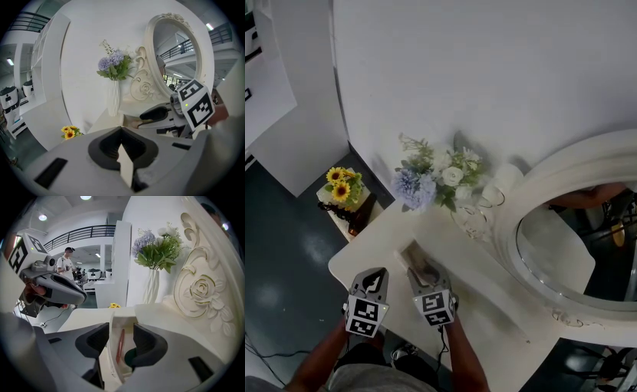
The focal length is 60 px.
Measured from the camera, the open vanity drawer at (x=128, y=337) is 15.1cm away.
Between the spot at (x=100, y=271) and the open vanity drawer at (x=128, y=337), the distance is 238.6cm.
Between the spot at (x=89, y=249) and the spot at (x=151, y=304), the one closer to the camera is the spot at (x=151, y=304).
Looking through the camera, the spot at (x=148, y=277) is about 20.0cm away.
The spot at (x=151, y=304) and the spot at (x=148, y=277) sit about 10.1cm from each other.
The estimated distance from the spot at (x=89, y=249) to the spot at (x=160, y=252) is 374.4cm.
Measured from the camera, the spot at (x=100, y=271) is 210.6cm away.
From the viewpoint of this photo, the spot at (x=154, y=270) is 18.2cm away.
